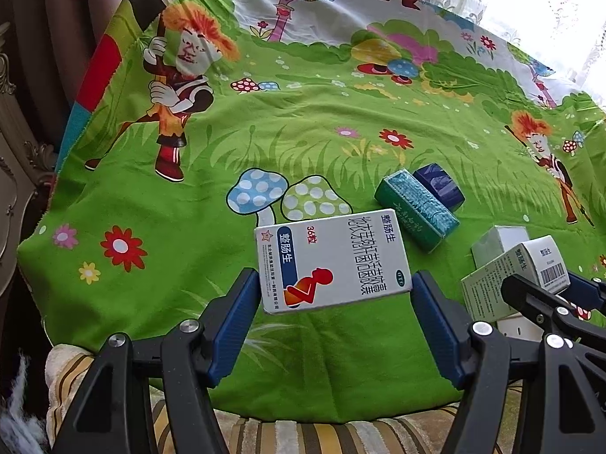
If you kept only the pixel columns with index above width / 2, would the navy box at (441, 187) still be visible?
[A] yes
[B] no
[A]
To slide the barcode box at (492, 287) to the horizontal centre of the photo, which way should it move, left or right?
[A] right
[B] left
[B]
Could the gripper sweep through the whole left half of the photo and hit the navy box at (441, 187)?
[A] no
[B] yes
[A]
